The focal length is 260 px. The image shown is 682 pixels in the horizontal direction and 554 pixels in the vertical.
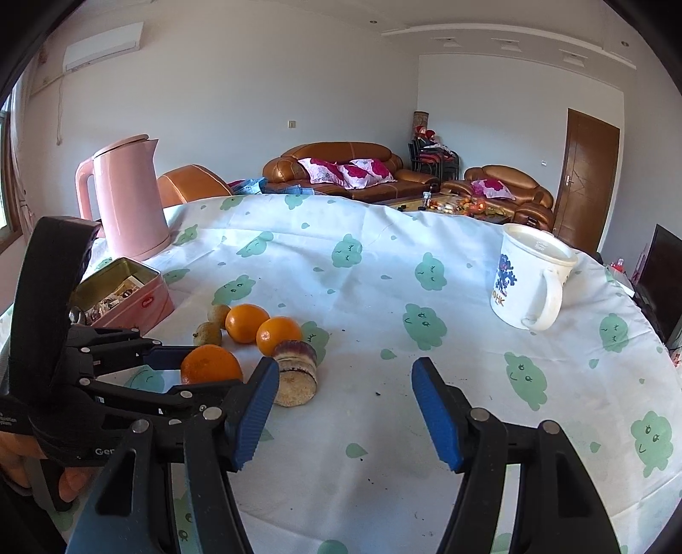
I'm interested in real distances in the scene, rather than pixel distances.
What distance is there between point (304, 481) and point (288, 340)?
0.330 feet

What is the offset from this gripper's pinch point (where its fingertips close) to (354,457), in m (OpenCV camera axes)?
(0.005, 0.067, 0.013)

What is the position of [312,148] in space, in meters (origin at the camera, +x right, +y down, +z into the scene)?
(-0.350, -1.602, 2.567)

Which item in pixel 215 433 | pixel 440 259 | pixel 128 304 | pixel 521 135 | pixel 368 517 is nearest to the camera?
pixel 215 433

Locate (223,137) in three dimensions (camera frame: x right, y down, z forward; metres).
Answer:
(-1.184, -1.540, 2.042)

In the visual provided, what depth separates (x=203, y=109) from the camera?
1750 millimetres

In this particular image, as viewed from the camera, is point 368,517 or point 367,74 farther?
point 367,74

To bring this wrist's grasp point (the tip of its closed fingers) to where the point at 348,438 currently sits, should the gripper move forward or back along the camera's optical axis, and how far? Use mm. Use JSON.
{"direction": "forward", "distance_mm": 24}

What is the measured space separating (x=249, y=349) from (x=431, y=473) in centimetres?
17.6

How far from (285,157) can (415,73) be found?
10.199 ft

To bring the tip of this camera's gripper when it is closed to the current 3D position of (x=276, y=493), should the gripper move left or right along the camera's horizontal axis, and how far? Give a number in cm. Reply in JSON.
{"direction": "left", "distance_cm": 4.1}

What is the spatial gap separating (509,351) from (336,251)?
26.4 centimetres

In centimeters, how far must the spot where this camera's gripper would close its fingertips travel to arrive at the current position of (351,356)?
8.7

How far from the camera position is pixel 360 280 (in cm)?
31.6

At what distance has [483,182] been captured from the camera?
9.198ft

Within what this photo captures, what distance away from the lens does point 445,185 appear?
3029 millimetres

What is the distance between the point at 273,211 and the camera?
0.418m

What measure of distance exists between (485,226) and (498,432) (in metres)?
0.358

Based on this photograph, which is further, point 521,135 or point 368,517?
point 521,135

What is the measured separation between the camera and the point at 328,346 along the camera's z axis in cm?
22.4

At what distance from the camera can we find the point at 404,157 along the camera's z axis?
3.912 meters

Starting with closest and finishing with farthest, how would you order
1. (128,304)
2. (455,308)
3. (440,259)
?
1. (128,304)
2. (455,308)
3. (440,259)

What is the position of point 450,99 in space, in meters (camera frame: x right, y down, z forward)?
(1.730, -3.167, 3.144)

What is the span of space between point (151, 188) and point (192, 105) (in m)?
2.287

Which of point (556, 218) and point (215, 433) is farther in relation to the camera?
point (556, 218)

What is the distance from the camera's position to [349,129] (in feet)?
9.849

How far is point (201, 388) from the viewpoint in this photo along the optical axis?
128mm
